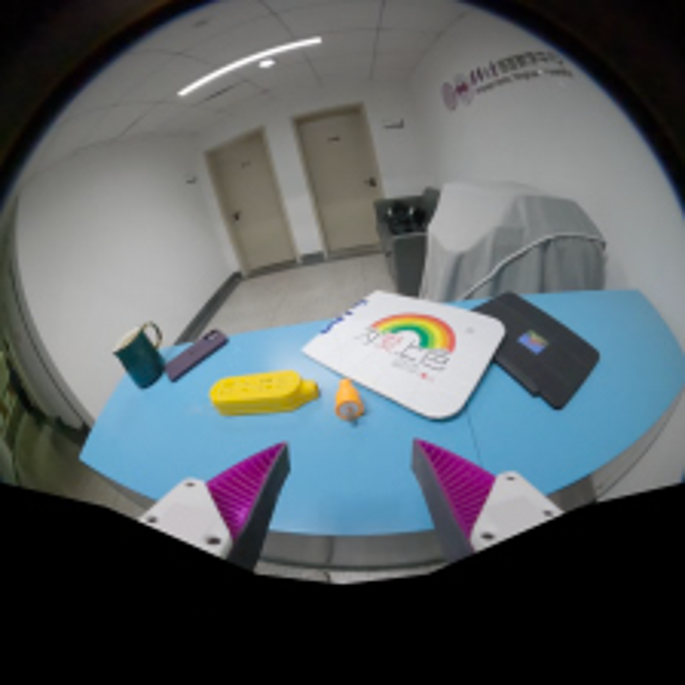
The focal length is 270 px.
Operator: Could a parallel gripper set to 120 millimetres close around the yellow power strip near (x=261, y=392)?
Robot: yes
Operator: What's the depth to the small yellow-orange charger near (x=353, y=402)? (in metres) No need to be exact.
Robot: 0.32 metres
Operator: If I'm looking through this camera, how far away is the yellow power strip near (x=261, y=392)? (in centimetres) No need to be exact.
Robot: 36 centimetres
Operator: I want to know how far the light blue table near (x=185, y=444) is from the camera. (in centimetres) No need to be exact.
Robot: 34 centimetres
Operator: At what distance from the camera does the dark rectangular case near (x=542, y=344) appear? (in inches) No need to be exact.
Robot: 13 inches
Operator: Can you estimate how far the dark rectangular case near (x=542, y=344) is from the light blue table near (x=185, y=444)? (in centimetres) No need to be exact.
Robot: 59 centimetres
